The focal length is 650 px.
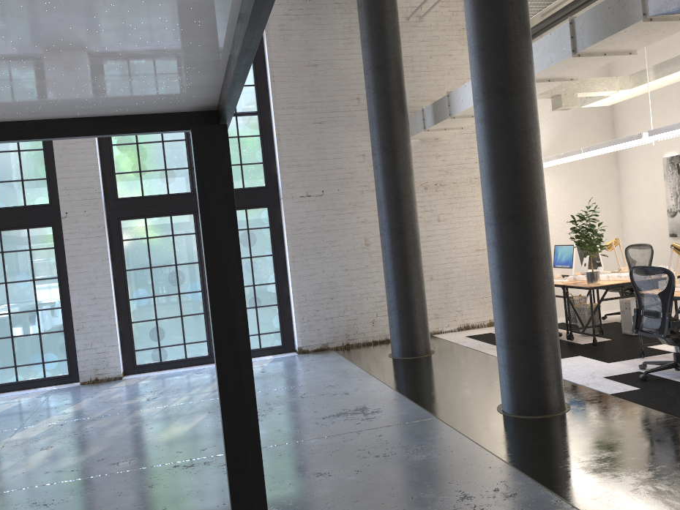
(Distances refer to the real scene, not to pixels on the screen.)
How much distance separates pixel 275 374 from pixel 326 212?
2613mm

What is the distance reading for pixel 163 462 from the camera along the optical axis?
203 inches

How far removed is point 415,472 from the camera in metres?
4.43

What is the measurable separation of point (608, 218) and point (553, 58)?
18.1 feet

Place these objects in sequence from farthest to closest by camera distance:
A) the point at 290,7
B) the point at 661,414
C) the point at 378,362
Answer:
the point at 290,7 > the point at 378,362 > the point at 661,414

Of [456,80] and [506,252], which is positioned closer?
[506,252]

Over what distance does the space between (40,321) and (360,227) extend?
15.5ft

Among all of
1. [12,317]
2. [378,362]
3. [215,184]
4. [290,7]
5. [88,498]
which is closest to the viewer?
[215,184]

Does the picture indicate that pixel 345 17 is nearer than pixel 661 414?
No

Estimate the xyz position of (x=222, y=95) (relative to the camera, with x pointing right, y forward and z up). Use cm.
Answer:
(-46, 254, 63)

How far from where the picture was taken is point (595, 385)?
6.19 meters

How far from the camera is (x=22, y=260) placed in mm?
8902

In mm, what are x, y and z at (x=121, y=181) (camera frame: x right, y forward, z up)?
(-3103, 9201, 1041)

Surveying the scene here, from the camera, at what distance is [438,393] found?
648cm

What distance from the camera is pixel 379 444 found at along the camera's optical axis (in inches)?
200

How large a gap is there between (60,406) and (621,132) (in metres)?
9.19

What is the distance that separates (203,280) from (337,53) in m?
3.90

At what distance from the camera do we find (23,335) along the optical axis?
29.2 feet

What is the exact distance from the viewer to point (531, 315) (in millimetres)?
5378

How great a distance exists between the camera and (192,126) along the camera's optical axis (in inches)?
111

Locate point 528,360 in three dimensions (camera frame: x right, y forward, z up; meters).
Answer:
(1.57, 5.40, -0.87)

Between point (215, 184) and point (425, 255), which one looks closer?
point (215, 184)

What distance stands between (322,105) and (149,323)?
13.3 ft
